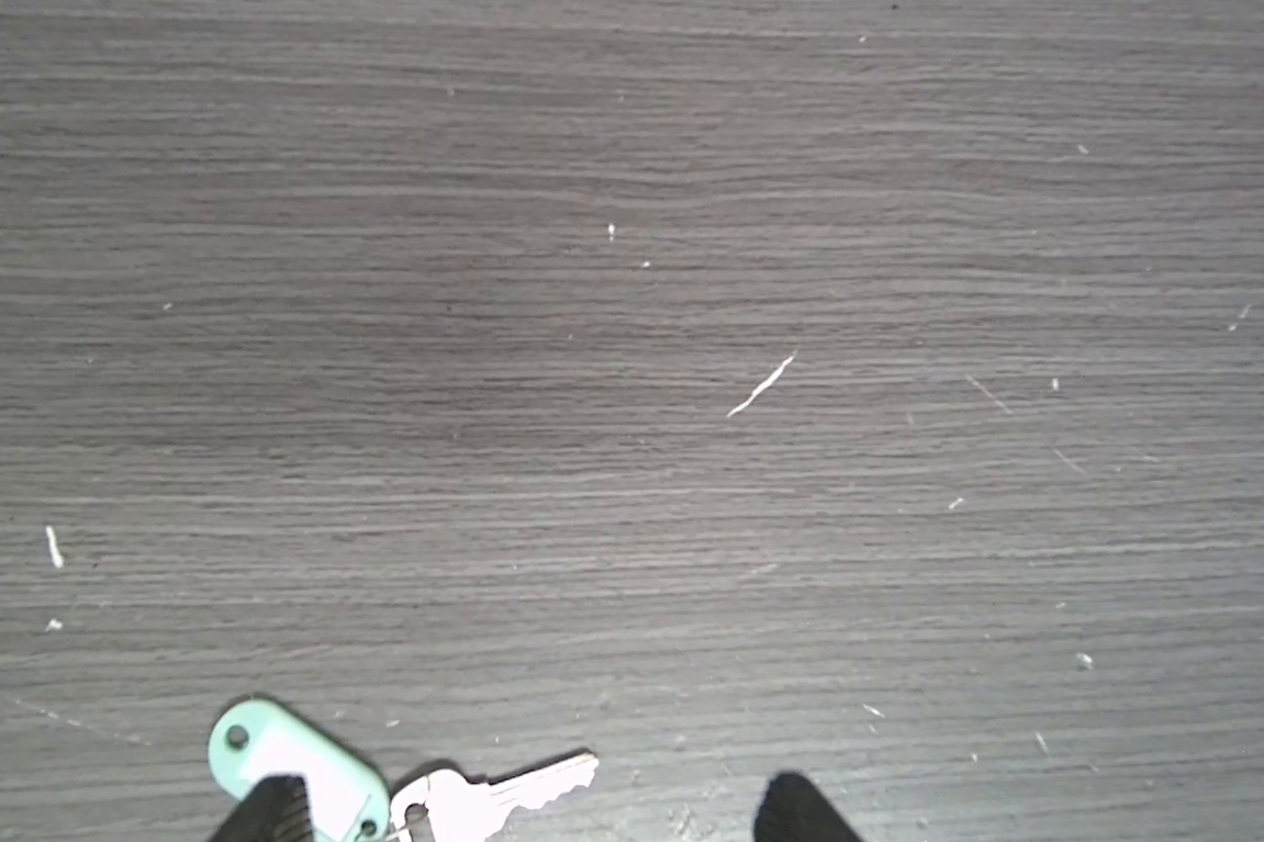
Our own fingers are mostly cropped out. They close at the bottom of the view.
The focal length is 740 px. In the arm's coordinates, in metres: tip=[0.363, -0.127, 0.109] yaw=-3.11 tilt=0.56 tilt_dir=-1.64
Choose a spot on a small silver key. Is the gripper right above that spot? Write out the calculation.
Small silver key: at (458, 807)
Spot straight below the gripper: (494, 649)
Offset right in the image ≈ -0.009 m
Offset up in the image ≈ -0.038 m
Image right, in the arm's axes = (cos(yaw), sin(yaw)) = (cos(-3.11), sin(-3.11)) = (-1.000, -0.032)
Image up, in the arm's axes = (-sin(yaw), cos(yaw)) = (0.032, -1.000)
Move = offset right × image right + offset up × image up = -0.009 × (-1.000, -0.032) + (-0.038) × (0.032, -1.000) = (0.008, 0.038) m
New position = tip + move = (0.363, -0.127) + (0.008, 0.038) = (0.371, -0.089) m
Length of the move = √(0.008² + 0.038²) = 0.039 m
Lined up (within 0.02 m)? 0.039 ≥ 0.02, so no
